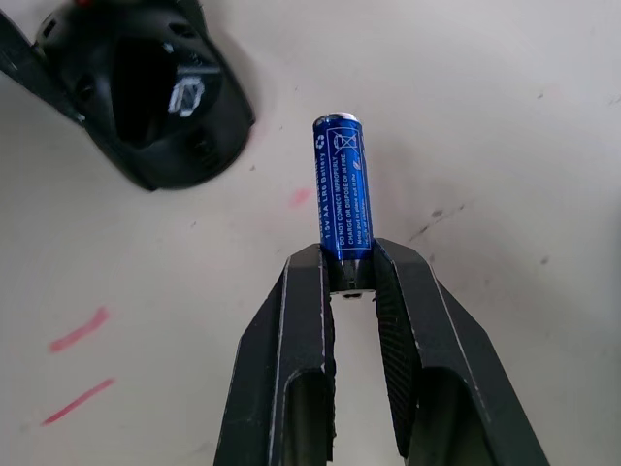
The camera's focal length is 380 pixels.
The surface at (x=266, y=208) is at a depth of fourteen centimetres.
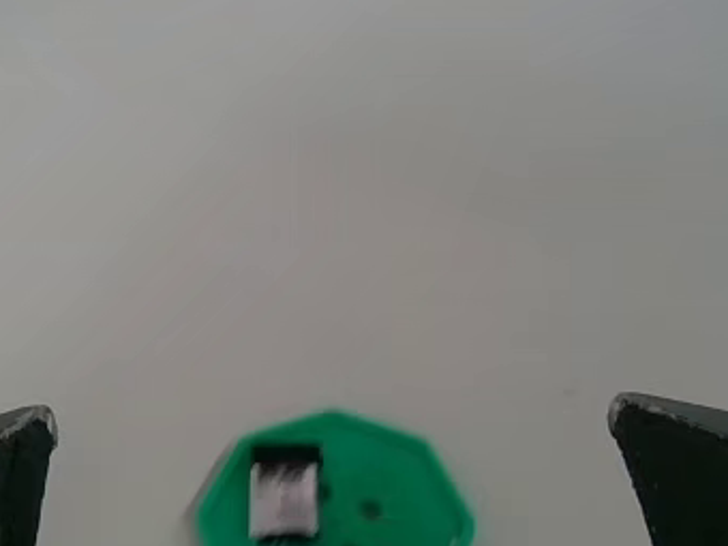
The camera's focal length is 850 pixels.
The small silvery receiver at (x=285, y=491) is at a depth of fourteen centimetres.
